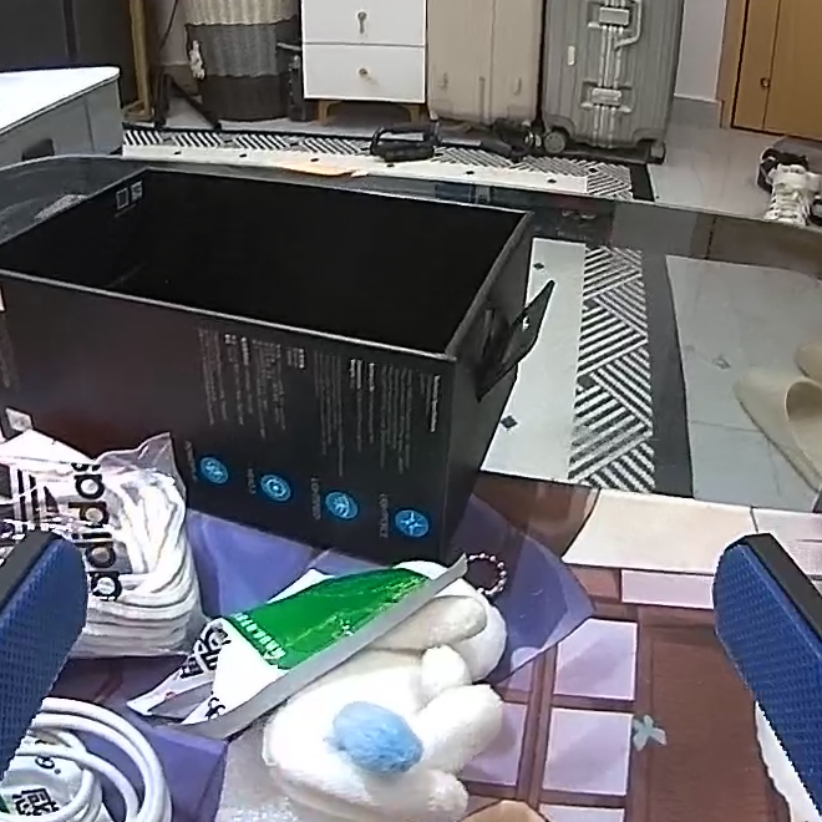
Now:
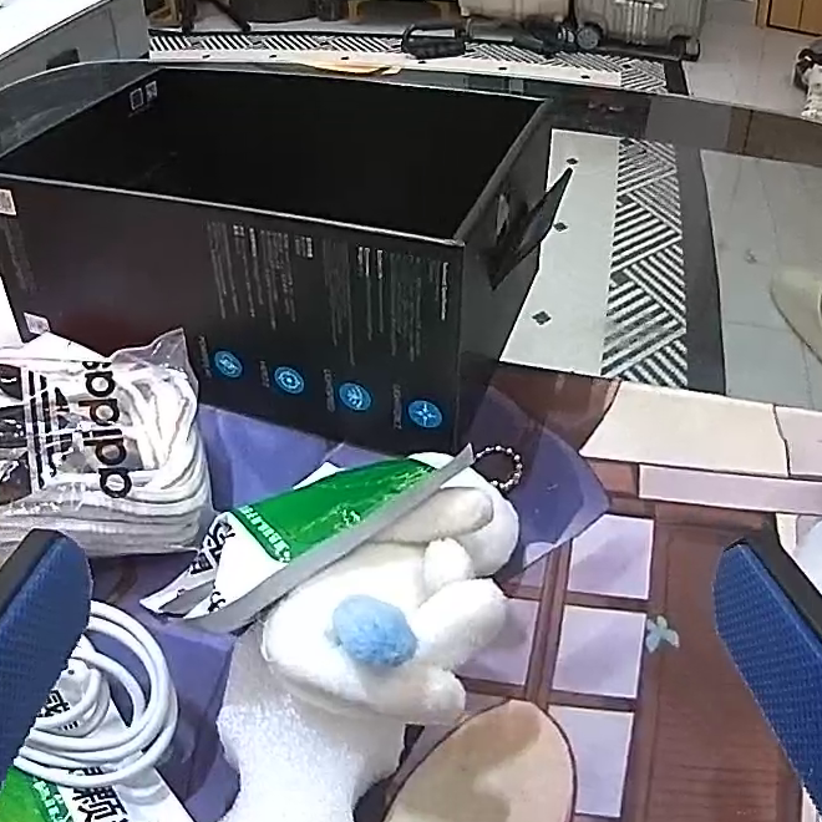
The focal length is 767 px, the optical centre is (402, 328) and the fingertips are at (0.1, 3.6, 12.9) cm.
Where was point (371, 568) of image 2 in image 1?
[368, 675]
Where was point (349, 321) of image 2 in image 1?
[339, 432]
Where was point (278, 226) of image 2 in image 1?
[270, 336]
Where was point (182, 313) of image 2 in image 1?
[168, 417]
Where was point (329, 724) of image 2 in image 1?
out of view
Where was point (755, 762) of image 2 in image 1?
out of view
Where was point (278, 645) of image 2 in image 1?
[278, 750]
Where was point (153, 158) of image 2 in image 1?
[135, 259]
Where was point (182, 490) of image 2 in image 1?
[172, 594]
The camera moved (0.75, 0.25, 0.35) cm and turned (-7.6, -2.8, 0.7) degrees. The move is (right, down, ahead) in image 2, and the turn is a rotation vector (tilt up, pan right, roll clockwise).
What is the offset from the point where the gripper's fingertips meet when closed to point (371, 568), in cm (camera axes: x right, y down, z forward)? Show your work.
In image 1: (368, 675)
Lens distortion: noticeable, but triangulation still works here
Without the rotation = (368, 675) rotated by (7.6, 2.8, -0.7) degrees = (410, 559)
Shift in x = 410 - 371 = 39 px
Pixels from centre = 410 - 402 = 8 px
Depth = (focal length * move right - pixels from centre * move ahead) / shift = (767 * 0.75 - 8 * 0.35) / 39 = (575.25 - 2.8) / 39 = 572.45 / 39 = 14.7 cm
Right of the camera: about -0.6 cm
Down from the camera: about 4.8 cm
From the fingertips = (right, down, depth) - fingertips = (-0.6, 4.8, 14.7) - (0.1, 3.6, 12.9) = (-0.7, 1.2, 1.8) cm
Would the fingertips close on that exact spot? maybe
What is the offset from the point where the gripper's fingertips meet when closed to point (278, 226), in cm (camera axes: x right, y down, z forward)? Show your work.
In image 1: (270, 336)
Lens distortion: small
Without the rotation = (270, 336) rotated by (7.6, 2.8, -0.7) degrees = (307, 235)
Shift in x = 307 - 278 = 29 px
Pixels from centre = 307 - 402 = -95 px
Depth = (focal length * move right - pixels from centre * move ahead) / shift = (767 * 0.75 - (-95) * 0.35) / 29 = (575.25 - (-33.25)) / 29 = 608.5 / 29 = 21.0 cm
Right of the camera = (x - centre x) * depth / focal length = (278 - 402) * 21.0 / 767 = -3.4 cm
Down from the camera = (y - centre y) * depth / focal length = (226 - 328) * 21.0 / 767 = -2.8 cm
From the fingertips = (right, down, depth) - fingertips = (-3.4, -2.8, 21.0) - (0.1, 3.6, 12.9) = (-3.5, -6.4, 8.1) cm
Would the fingertips close on that exact spot? no
